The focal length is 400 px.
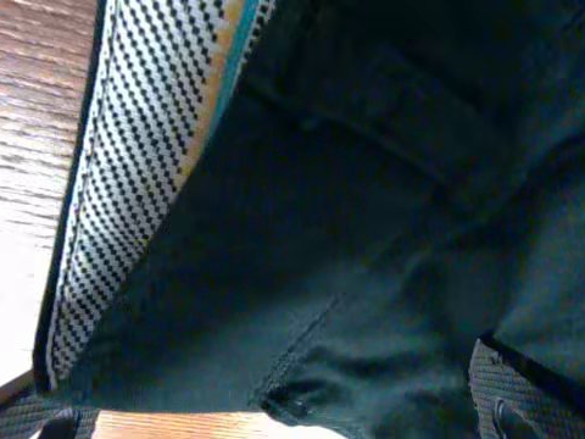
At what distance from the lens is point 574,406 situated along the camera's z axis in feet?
0.205

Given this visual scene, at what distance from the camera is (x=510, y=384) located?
0.079 m

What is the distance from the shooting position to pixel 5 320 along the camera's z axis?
10.0 centimetres

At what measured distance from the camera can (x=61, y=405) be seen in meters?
0.078

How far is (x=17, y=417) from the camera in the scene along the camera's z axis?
0.217 ft

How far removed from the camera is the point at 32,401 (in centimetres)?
6.9

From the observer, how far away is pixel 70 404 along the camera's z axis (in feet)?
0.267

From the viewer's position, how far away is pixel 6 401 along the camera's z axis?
6.5 centimetres
